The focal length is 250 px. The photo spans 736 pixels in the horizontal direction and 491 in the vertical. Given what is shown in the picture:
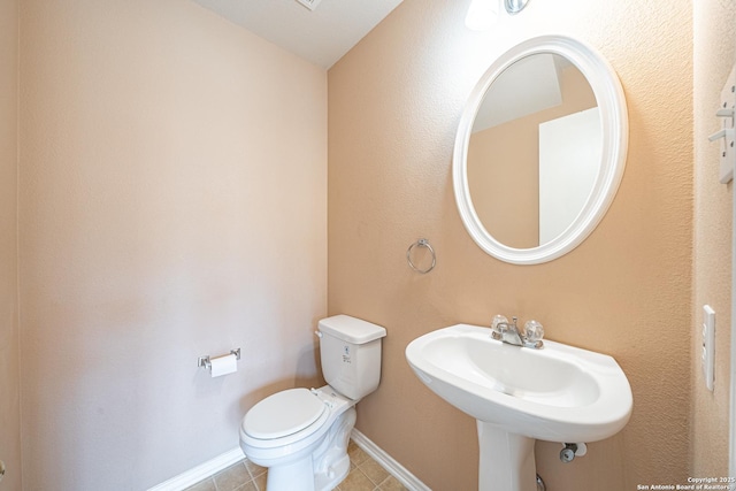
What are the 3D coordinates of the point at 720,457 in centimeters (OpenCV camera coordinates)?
(61, 36, 43)

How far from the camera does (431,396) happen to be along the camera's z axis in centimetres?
120

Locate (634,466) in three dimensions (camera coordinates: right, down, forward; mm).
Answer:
(765, 634, 724)

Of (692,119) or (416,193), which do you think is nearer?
(692,119)

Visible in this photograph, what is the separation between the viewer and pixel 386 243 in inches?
55.3

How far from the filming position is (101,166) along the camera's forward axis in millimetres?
1125

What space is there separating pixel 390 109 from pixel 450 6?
18.9 inches

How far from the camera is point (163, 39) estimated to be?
127 centimetres

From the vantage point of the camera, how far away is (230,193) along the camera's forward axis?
1452mm

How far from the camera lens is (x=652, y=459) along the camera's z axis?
70 cm

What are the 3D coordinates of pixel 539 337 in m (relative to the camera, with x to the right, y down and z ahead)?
(0.57, 0.31, 0.84)

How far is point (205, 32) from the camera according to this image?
4.53 ft

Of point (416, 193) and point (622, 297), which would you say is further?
point (416, 193)

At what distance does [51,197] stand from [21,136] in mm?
243

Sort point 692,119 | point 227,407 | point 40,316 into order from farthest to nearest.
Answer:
point 227,407 → point 40,316 → point 692,119

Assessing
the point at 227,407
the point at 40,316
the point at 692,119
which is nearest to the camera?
the point at 692,119

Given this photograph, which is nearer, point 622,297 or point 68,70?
point 622,297

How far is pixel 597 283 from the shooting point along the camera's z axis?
2.55 feet

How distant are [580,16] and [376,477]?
215 cm

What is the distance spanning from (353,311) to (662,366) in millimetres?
1301

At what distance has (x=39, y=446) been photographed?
1016 millimetres

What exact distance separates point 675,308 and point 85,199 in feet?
6.96

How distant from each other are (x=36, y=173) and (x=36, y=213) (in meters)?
0.16
